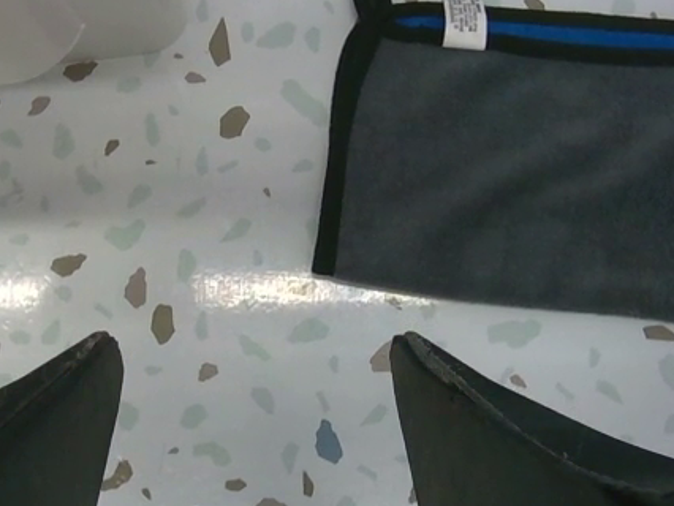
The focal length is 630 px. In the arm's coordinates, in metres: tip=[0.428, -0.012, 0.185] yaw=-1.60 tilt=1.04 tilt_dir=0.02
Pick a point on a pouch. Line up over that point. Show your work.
Pouch: pixel (548, 184)
Going straight down, the gripper lands at: (287, 361)
Error right in the picture ≈ 0.131 m
Error up in the picture ≈ 0.087 m
Picture right, in the arm's axes = (cos(yaw), sin(yaw)) = (cos(-1.60), sin(-1.60)) = (-0.029, -1.000)
Picture up, in the arm's axes = (-sin(yaw), cos(yaw)) = (1.000, -0.029)
Move = error right × picture right + error up × picture up = 0.131 × (-0.029, -1.000) + 0.087 × (1.000, -0.029) = (0.083, -0.134) m
New position = tip + move = (0.428, -0.012) + (0.083, -0.134) = (0.511, -0.146) m
Length of the move = √(0.083² + (-0.134)²) = 0.158 m
Lined up before moving (within 0.02 m)? 0.158 ≥ 0.02, so no
